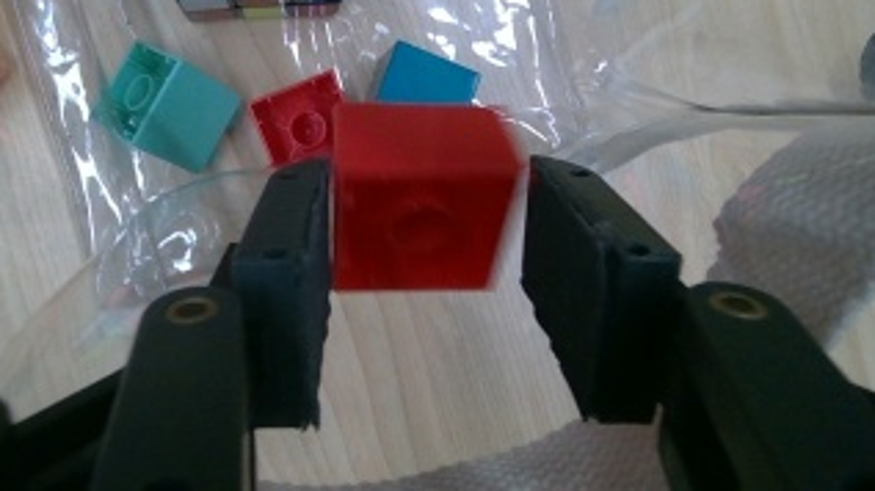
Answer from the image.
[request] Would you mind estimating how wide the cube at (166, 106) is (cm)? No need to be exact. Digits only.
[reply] 4
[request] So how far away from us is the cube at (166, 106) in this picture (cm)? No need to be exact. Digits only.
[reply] 19
